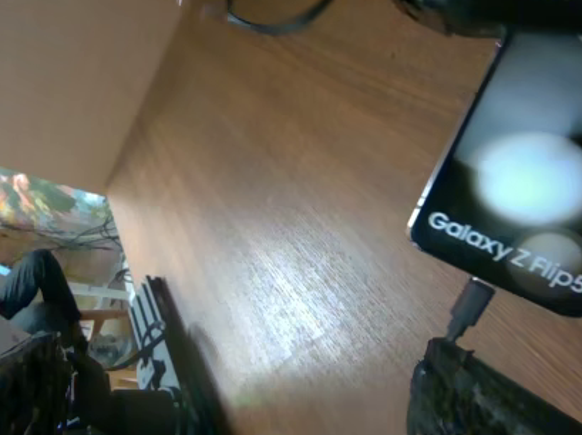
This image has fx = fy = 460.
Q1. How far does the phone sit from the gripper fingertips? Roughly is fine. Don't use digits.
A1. Fourteen centimetres.

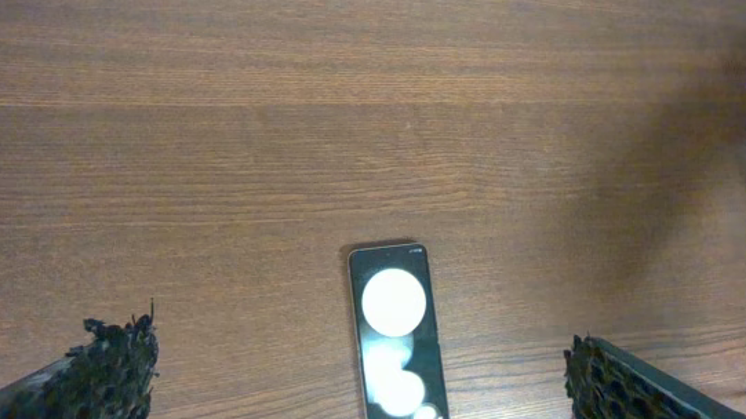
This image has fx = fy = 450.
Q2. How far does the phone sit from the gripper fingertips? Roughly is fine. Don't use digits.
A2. Thirty centimetres.

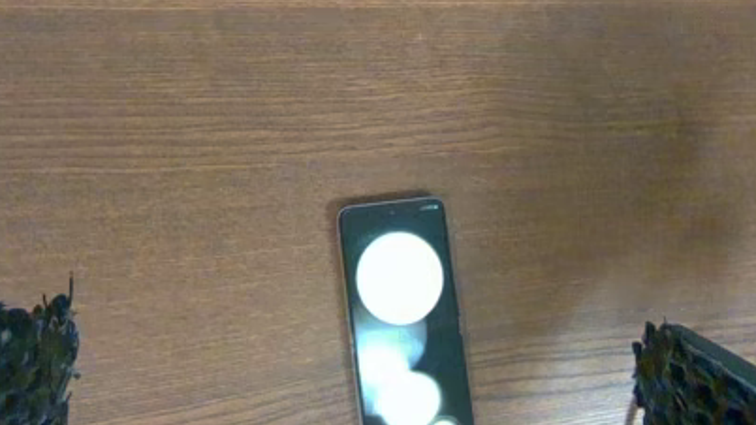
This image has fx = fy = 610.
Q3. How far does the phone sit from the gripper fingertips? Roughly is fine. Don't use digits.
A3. Thirty centimetres.

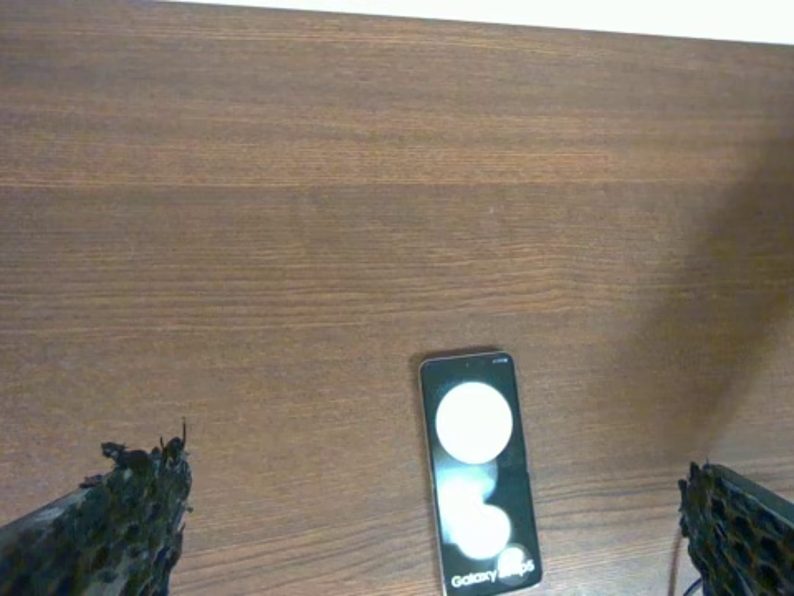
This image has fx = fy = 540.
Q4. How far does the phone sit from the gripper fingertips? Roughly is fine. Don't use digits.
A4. Thirty centimetres.

